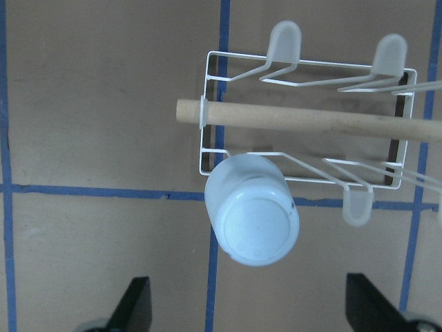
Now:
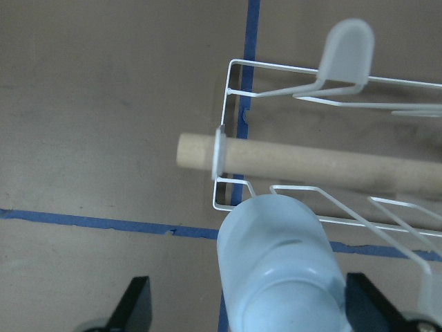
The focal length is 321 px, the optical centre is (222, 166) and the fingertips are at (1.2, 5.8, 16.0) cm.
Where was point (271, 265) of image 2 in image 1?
[243, 190]
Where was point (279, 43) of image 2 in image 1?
[246, 37]
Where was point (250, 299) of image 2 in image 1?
[229, 213]
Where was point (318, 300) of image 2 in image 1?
[275, 211]
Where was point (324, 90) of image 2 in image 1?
[276, 71]
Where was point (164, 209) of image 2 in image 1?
[159, 177]
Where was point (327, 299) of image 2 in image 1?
[281, 210]
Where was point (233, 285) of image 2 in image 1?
[217, 206]
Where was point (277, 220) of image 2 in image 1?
[247, 166]
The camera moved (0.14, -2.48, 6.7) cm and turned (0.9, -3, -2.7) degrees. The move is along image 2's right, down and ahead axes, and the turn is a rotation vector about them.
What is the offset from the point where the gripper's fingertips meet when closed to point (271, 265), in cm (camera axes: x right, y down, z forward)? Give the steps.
In image 1: (243, 190)
Lens distortion: small
Corrected for the turn = (243, 190) rotated by (-0.9, 3, 2.7) degrees = (259, 197)
Parallax in y = 197 - 265 = -68 px
Pixels from centre = 197 - 166 = 31 px
Depth = (focal length * move down - pixels from centre * move ahead) / parallax = (321 * (-2.48) - 31 * 6.7) / (-68) = (-796.08 - 207.7) / (-68) = -1003.78 / (-68) = 14.8 cm
Right of the camera = (x - centre x) * depth / focal length = (271 - 222) * 14.8 / 321 = 2.3 cm
Down from the camera = (y - centre y) * depth / focal length = (265 - 166) * 14.8 / 321 = 4.6 cm
From the fingertips = (right, down, depth) - fingertips = (2.3, 4.6, 14.8) - (1.2, 5.8, 16.0) = (1.1, -1.2, -1.2) cm
Is that point where the fingertips would close? maybe
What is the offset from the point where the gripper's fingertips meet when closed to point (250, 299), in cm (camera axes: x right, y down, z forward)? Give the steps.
In image 1: (229, 213)
Lens distortion: small
Corrected for the turn = (229, 213) rotated by (-0.9, 3, 2.7) degrees = (244, 219)
Parallax in y = 219 - 299 = -80 px
Pixels from centre = 219 - 166 = 53 px
Depth = (focal length * move down - pixels from centre * move ahead) / parallax = (321 * (-2.48) - 53 * 6.7) / (-80) = (-796.08 - 355.1) / (-80) = -1151.18 / (-80) = 14.4 cm
Right of the camera = (x - centre x) * depth / focal length = (250 - 222) * 14.4 / 321 = 1.3 cm
Down from the camera = (y - centre y) * depth / focal length = (299 - 166) * 14.4 / 321 = 6.0 cm
From the fingertips = (right, down, depth) - fingertips = (1.3, 6.0, 14.4) - (1.2, 5.8, 16.0) = (0.1, 0.2, -1.6) cm
Is that point where the fingertips would close? yes
